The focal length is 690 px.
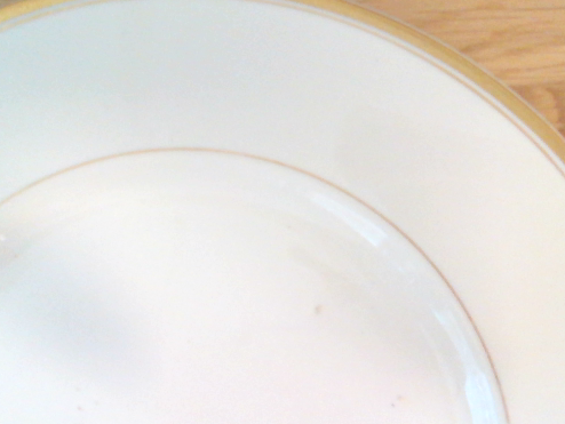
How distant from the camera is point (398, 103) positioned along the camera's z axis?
17.6cm

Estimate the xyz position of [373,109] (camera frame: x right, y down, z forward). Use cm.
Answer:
(2.3, -2.6, 17.7)

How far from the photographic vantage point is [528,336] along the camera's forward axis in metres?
0.18

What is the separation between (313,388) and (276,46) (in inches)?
3.51

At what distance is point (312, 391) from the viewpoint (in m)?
0.18

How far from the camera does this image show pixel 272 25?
17.5cm

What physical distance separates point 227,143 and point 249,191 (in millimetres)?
14

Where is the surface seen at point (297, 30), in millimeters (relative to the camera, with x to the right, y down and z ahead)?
(4, -46, 175)

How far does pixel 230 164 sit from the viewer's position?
184 mm

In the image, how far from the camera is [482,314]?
178 mm

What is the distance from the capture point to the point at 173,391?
0.18 meters

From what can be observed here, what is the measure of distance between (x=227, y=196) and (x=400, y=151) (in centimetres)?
4.7

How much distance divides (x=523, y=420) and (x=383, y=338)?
4.0 cm

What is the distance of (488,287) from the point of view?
0.18m

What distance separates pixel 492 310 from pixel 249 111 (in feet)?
0.26

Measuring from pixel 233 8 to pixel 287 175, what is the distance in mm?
44

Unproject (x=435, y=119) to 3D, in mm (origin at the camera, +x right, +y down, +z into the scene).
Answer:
(38, -23, 176)

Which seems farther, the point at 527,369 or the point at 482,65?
the point at 482,65

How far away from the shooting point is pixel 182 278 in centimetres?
18.6
